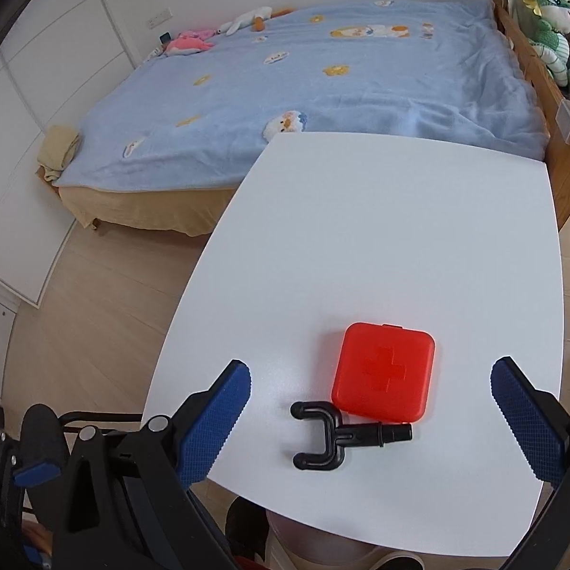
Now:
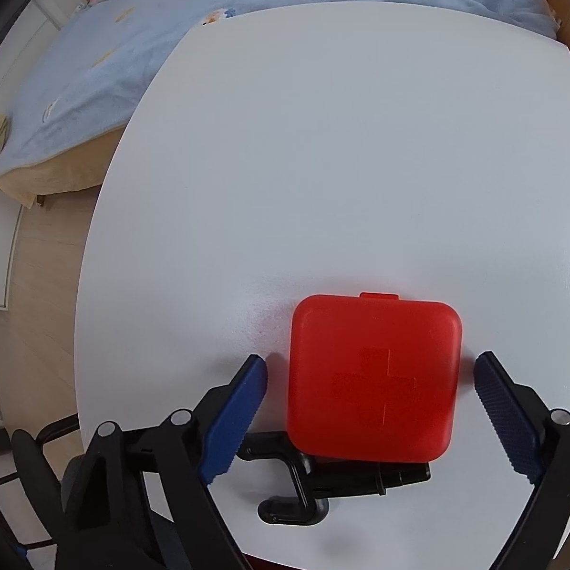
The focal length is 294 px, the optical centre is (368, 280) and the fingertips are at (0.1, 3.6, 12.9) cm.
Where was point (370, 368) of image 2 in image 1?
[381, 358]
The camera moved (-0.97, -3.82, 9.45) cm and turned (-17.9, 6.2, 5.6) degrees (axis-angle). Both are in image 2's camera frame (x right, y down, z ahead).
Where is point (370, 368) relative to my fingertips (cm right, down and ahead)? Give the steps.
In image 1: (381, 358)
Lens distortion: small
Without the rotation = (381, 358) rotated by (17.9, -6.2, -5.6) degrees = (352, 264)
Disparity in y = 264 - 368 = -104 px
Pixels from centre = 264 - 280 = -16 px
Depth = (focal length * move down - pixels from centre * move ahead) / disparity = (294 * (-3.82) - (-16) * 9.45) / (-104) = (-1123.08 - (-151.2)) / (-104) = -971.88 / (-104) = 9.3 cm
Right of the camera = (x - centre x) * depth / focal length = (370 - 368) * 9.3 / 294 = 0.1 cm
Down from the camera = (y - centre y) * depth / focal length = (368 - 280) * 9.3 / 294 = 2.8 cm
From the fingertips = (right, down, depth) - fingertips = (0.1, 2.8, 9.3) - (0.1, 3.6, 12.9) = (0.0, -0.8, -3.6) cm
Is that point where the fingertips would close? maybe
